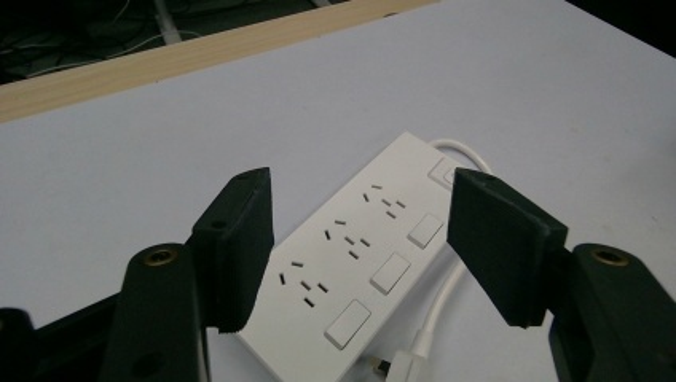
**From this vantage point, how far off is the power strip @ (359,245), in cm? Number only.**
24.1

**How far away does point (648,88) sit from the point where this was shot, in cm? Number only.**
41.6

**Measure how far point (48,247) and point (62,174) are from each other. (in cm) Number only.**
7.0

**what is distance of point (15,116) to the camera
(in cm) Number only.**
32.3

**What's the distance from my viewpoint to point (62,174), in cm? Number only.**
28.7

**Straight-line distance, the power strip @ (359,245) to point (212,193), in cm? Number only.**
13.2

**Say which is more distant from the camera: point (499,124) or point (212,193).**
point (499,124)

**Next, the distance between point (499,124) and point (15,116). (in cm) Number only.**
47.3

